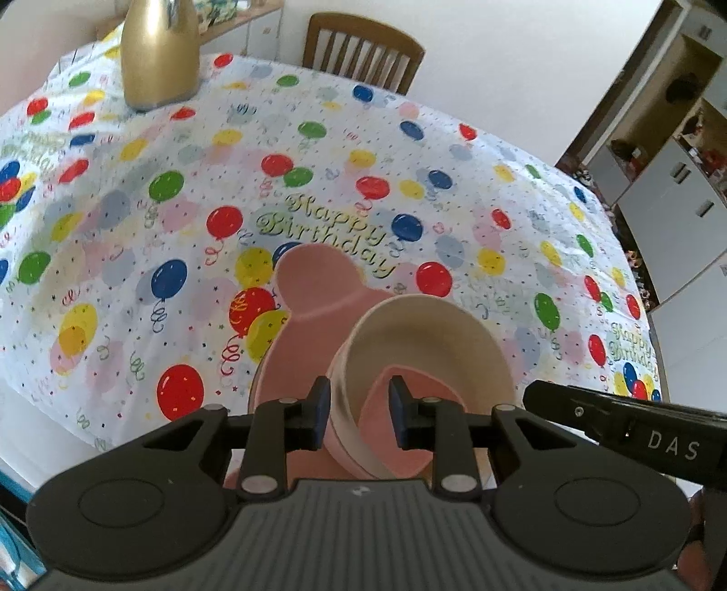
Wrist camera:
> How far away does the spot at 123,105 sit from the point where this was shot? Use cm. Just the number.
40.0
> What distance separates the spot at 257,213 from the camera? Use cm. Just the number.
35.8
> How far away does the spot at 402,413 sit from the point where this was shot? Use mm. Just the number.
105
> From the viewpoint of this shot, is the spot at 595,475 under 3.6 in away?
Yes.
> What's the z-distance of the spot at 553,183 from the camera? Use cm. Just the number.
59.6
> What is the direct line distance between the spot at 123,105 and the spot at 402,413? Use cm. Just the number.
62.9
